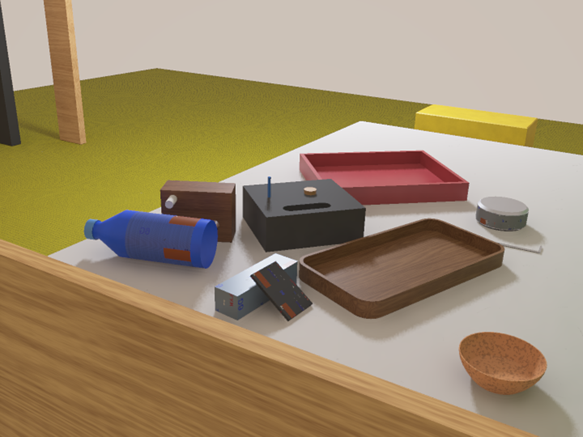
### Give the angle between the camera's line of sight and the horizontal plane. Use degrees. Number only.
22

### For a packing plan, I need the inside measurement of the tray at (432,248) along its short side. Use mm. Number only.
144

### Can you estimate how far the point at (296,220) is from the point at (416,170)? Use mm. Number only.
482

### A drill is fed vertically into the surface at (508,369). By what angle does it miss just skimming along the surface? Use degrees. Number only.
90

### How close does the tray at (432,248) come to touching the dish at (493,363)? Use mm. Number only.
116

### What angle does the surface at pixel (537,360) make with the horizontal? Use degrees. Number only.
68

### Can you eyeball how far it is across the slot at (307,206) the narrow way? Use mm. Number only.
24

